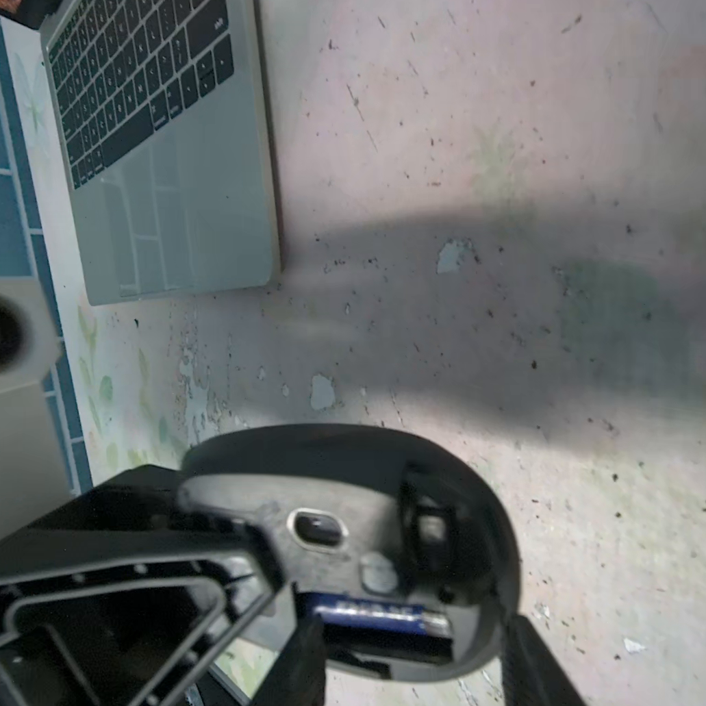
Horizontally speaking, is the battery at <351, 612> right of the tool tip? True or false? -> false
